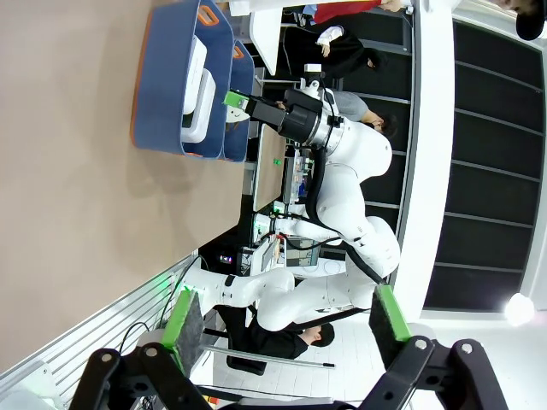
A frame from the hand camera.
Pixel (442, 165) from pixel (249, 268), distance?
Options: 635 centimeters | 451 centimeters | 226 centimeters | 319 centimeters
319 centimeters
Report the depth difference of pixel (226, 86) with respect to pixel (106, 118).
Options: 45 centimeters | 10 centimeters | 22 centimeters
22 centimeters
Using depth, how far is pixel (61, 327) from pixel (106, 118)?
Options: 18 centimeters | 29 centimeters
29 centimeters
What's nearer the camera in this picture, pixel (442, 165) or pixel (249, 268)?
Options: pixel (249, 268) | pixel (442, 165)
pixel (249, 268)
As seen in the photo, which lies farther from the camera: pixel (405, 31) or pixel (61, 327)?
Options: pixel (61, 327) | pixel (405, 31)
pixel (405, 31)
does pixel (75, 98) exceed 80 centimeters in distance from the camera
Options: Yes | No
No
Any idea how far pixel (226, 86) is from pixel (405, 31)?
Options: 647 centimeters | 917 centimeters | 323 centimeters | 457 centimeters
457 centimeters
